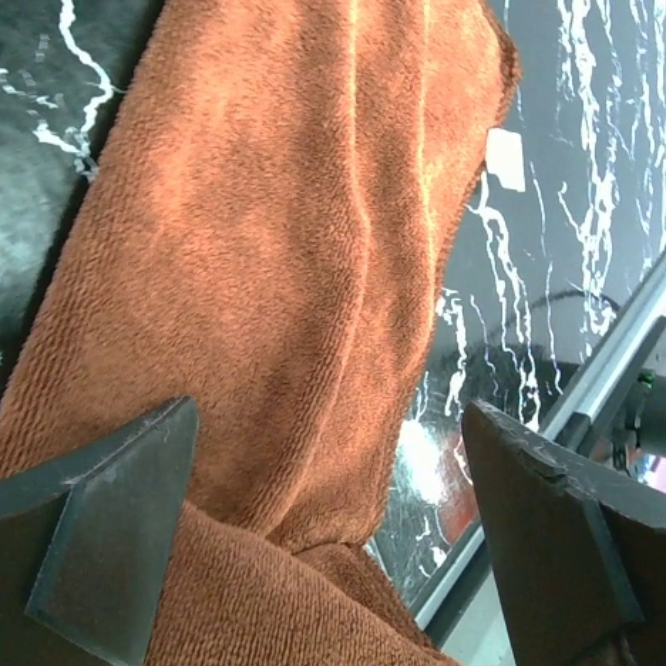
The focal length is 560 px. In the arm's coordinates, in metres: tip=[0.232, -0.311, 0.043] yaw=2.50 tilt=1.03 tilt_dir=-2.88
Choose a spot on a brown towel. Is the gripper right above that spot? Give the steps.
Brown towel: pixel (258, 245)
Where the gripper would land: (267, 403)
Gap right in the image ≈ -0.003 m
Gap up in the image ≈ 0.047 m
Image right, in the arm's axes = (cos(yaw), sin(yaw)) = (cos(2.50), sin(2.50)) = (-0.801, 0.598)
Image up, in the arm's axes = (-sin(yaw), cos(yaw)) = (-0.598, -0.801)
Move = gap right × image right + gap up × image up = -0.003 × (-0.801, 0.598) + 0.047 × (-0.598, -0.801) = (-0.026, -0.039) m
New position = tip + move = (0.232, -0.311) + (-0.026, -0.039) = (0.206, -0.350) m
Distance to move = √((-0.026)² + (-0.039)²) = 0.047 m
Lined up (within 0.02 m)? 0.047 ≥ 0.02, so no
